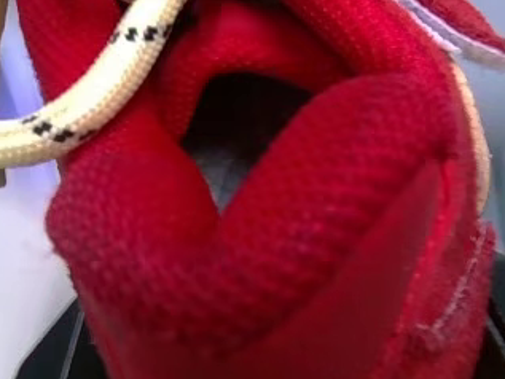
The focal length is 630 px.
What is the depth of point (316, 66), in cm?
6.8
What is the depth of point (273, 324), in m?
0.053
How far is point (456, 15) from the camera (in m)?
0.075
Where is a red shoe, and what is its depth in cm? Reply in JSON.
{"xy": [365, 223], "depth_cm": 5.3}
